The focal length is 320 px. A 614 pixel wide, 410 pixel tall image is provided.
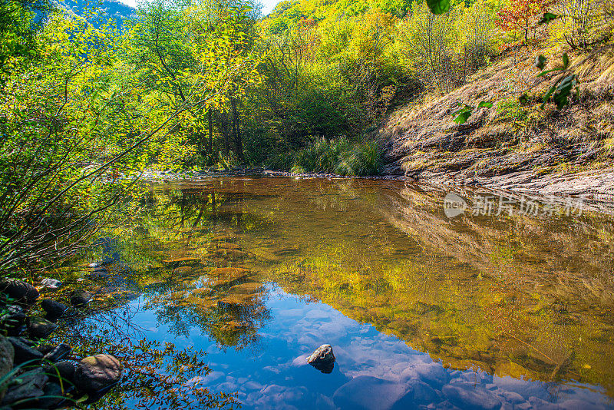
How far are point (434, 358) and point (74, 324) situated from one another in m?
3.61

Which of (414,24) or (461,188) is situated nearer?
(461,188)

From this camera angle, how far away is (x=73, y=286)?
4.18 metres

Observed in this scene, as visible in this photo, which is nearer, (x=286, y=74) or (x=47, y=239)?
(x=47, y=239)

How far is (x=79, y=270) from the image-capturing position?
4691 mm

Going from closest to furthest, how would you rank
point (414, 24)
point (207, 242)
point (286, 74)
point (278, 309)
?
point (278, 309), point (207, 242), point (414, 24), point (286, 74)

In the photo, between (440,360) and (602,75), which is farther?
(602,75)

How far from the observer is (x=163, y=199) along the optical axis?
38.0ft

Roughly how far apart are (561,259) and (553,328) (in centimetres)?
207

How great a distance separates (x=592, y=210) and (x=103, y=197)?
949 cm

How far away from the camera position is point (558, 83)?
113cm

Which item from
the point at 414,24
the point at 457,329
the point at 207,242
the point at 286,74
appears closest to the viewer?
the point at 457,329

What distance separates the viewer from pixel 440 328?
123 inches

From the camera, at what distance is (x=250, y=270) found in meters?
4.66

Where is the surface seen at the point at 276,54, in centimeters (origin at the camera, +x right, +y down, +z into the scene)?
(-196, -974, 2052)

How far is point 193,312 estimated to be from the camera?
3.55m

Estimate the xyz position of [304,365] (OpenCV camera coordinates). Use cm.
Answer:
(-2, 141, 278)

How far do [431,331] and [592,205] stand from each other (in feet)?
23.5

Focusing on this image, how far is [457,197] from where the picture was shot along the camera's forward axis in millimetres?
9406

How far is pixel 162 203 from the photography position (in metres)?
10.5

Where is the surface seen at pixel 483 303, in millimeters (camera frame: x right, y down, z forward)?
(1949, 1087, 3500)

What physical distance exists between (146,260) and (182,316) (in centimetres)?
208

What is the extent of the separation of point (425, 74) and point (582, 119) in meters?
9.40
